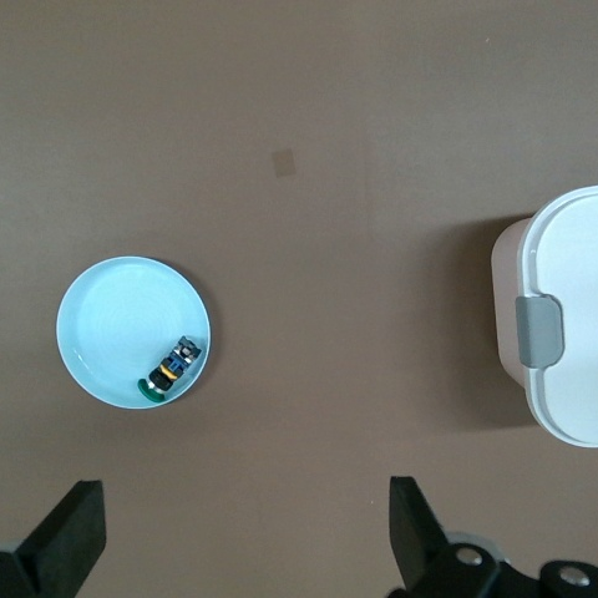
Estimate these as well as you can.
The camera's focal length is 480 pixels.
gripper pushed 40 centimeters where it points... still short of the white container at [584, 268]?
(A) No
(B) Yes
(A) No
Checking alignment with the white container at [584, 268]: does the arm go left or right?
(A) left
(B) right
(B) right
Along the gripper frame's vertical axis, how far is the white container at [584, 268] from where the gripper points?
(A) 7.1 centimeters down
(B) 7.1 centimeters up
(B) 7.1 centimeters up
